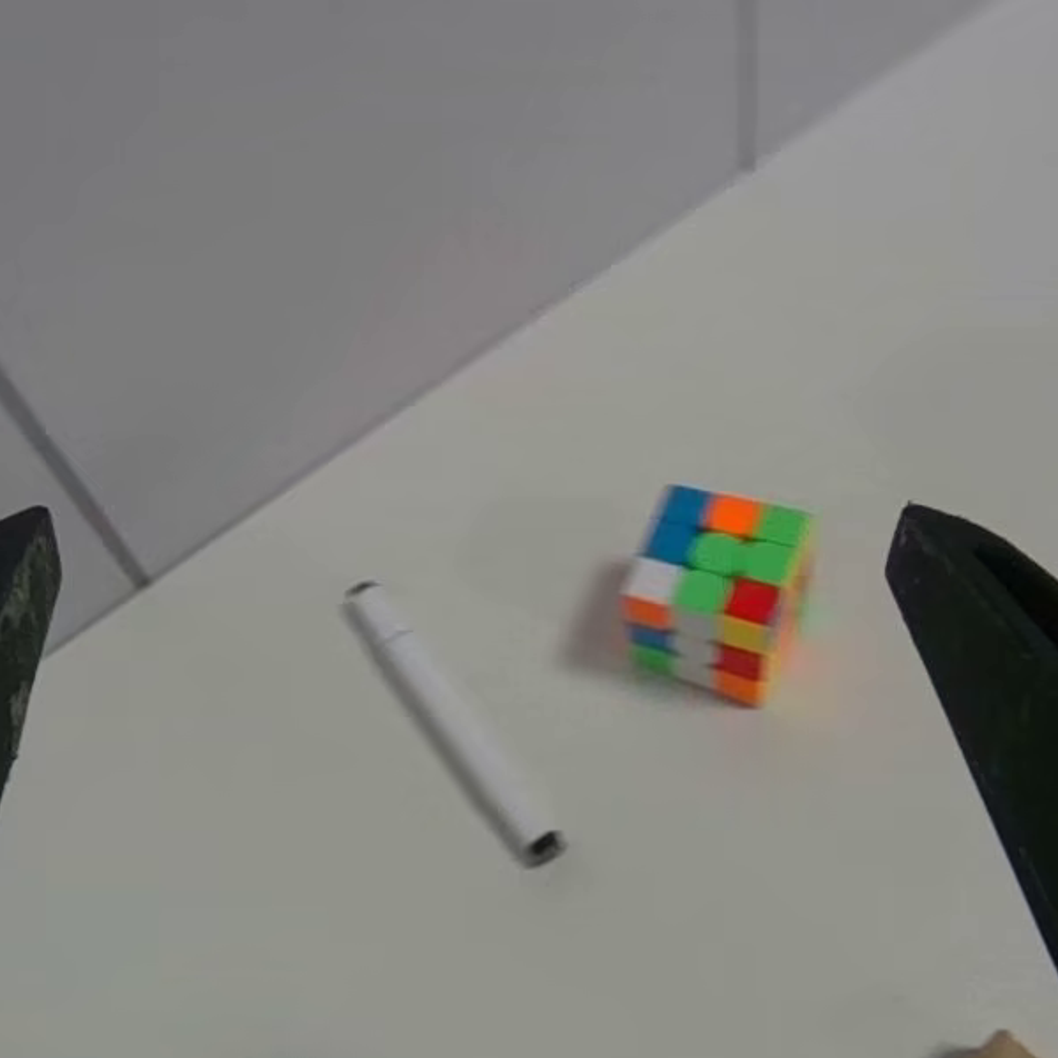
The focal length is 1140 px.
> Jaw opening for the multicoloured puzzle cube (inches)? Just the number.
2.4
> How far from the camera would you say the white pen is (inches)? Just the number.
18.5
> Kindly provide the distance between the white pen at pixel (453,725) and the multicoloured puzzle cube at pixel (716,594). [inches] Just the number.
4.8
